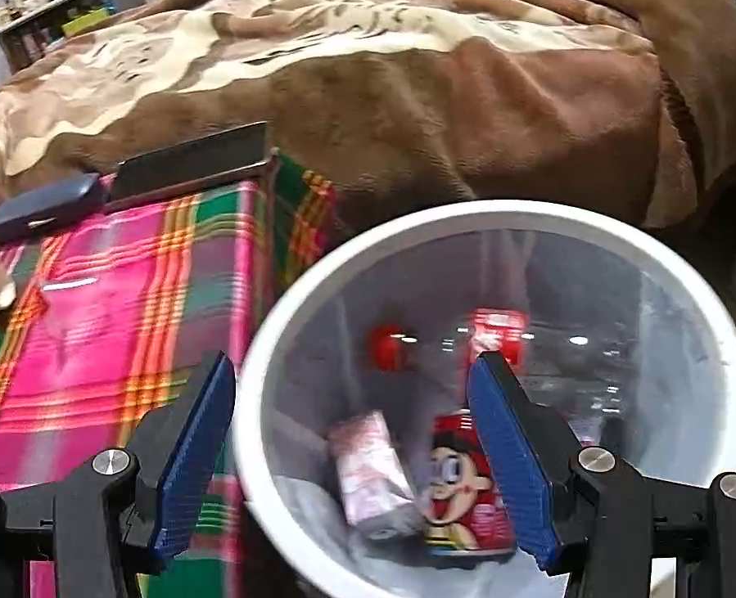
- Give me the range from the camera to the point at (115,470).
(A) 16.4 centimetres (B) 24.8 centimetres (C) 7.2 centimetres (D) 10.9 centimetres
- C
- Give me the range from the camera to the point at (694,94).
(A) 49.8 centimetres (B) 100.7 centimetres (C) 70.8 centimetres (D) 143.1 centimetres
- A
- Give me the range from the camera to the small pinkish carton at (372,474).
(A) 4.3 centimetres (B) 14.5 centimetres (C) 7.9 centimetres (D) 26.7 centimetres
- D
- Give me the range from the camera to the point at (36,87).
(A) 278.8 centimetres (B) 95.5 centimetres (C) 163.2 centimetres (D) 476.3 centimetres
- B
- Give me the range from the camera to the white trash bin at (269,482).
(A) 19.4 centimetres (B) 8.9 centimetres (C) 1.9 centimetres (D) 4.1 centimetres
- A
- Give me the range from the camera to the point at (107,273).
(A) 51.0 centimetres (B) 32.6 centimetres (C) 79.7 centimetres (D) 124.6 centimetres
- B
